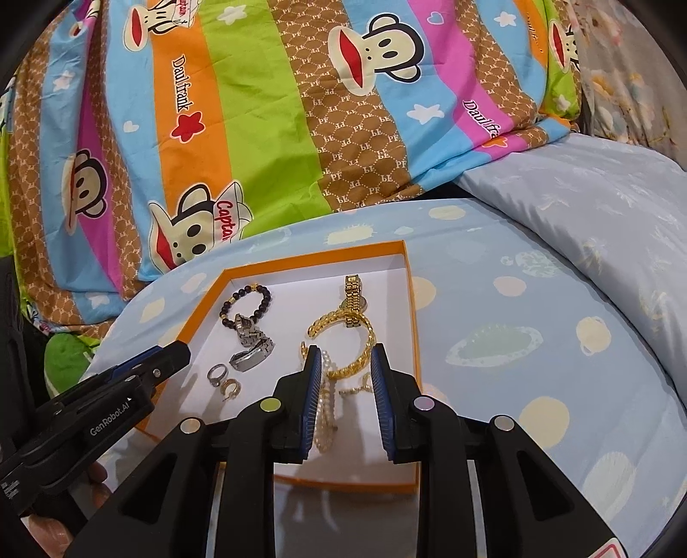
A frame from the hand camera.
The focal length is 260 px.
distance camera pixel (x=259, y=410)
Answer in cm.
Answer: Approx. 7.4 centimetres
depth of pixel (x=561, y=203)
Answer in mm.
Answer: Approx. 223 millimetres
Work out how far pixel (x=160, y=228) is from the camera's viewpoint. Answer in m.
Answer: Approx. 0.388 metres
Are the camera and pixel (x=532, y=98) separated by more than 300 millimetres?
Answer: Yep
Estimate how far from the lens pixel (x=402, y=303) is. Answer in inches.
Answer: Approx. 8.7 inches
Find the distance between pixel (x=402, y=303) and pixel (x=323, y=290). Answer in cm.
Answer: Approx. 8.2 centimetres
